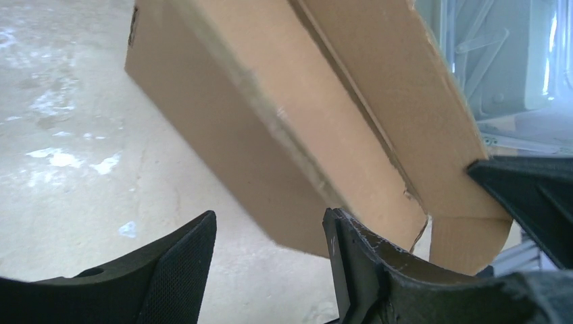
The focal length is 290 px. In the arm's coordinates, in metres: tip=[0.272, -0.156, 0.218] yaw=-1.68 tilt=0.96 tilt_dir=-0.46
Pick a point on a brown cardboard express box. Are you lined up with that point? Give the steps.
Brown cardboard express box: at (301, 87)
Where the gripper would land if lowered straight down: (202, 190)
Error right in the picture ≈ 0.026 m
Error up in the picture ≈ 0.074 m
Picture right, in the arm's axes = (cos(yaw), sin(yaw)) = (cos(-1.68), sin(-1.68)) = (-0.109, -0.994)
Picture up, in the arm's axes = (-sin(yaw), cos(yaw)) = (0.994, -0.109)
Move = error right · picture right + error up · picture up = 0.026 · (-0.109, -0.994) + 0.074 · (0.994, -0.109) = (0.071, -0.034) m
Goal = tip + move = (0.272, -0.156) + (0.071, -0.034) = (0.343, -0.190) m
Length of the move = √(0.071² + (-0.034)²) = 0.079 m
Lined up (within 0.02 m)? 0.079 ≥ 0.02, so no
